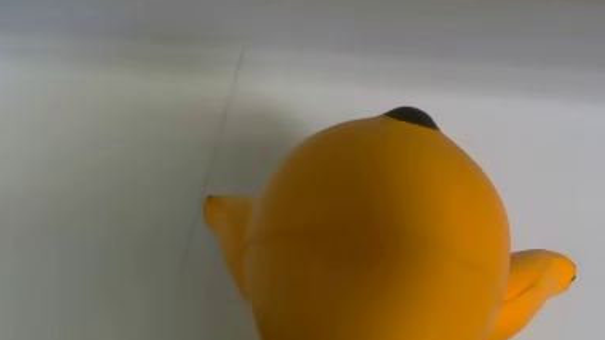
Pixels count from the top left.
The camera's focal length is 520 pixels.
Prompt: is the surface at (248, 51) more distant from the lens than the rounded orange plush toy near (379, 251)
Answer yes or no.
Response: Yes.

Prompt: If I'm looking through this camera, how far away is the surface at (197, 67) (mm)?
Response: 251 mm.

Prompt: Depth to the surface at (160, 264), please. Give it in mm.
Response: 206 mm.

Prompt: Tell me the distance between the rounded orange plush toy near (379, 251) and the surface at (248, 51). Give it in mm.
Response: 199 mm.

Prompt: does the surface at (3, 313) sit closer to the lens than the surface at (241, 75) does
Answer yes or no.
Response: Yes.

